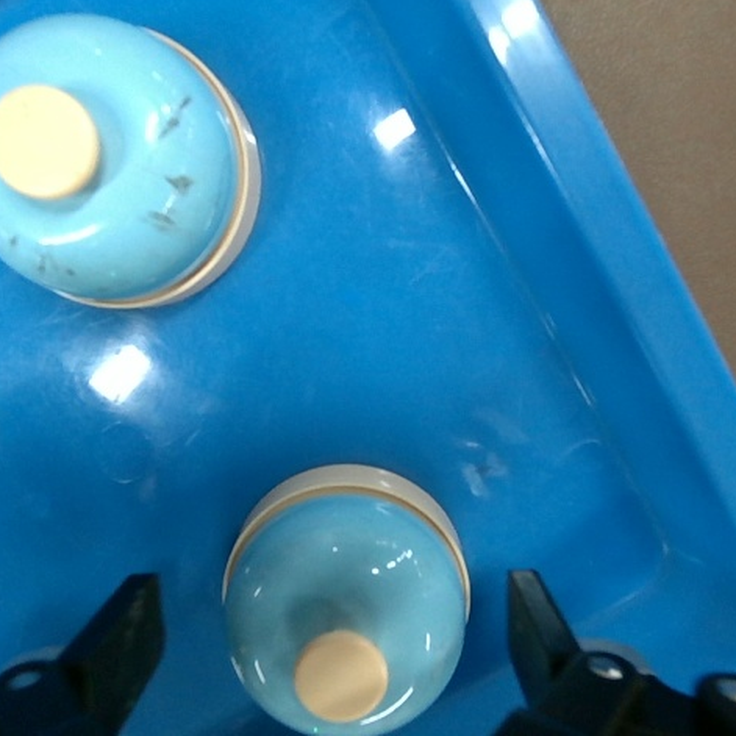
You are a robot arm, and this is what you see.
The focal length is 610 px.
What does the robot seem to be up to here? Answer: The gripper seems to be lining up to grasp one of the domed objects in the tray.
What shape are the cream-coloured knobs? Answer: Round
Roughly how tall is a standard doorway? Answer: About two metres
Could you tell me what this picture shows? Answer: Two glossy light-blue domed objects with cream knobs sit in a bright blue tray, with black gripper fingers at the bottom edge and a brown surface in the top right corner.
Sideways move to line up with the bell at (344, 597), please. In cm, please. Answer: 0.4 cm to the right
